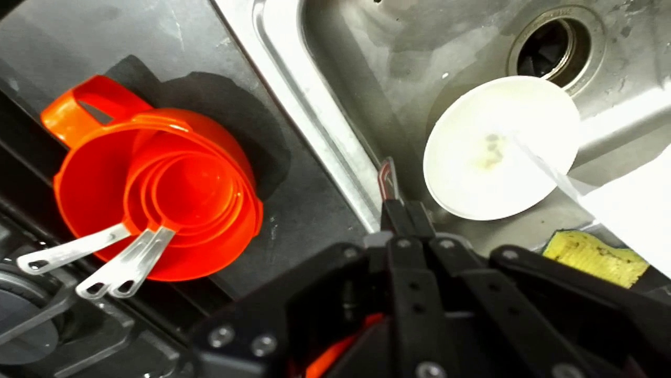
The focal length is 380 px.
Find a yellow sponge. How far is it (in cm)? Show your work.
Location: (597, 257)
Edges: (550, 239), (643, 274)
Apparent size = sqrt((643 - 550)^2 + (274 - 239)^2) = 99 px
Actual size ≈ 10.8 cm
Distance from the camera = focal length * actual size / apparent size = 380 * 10.8 / 99 = 41.5 cm
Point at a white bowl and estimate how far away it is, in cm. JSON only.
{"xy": [493, 158], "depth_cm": 47.1}
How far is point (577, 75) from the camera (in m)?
0.48
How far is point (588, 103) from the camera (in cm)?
48.8
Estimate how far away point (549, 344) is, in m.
0.08
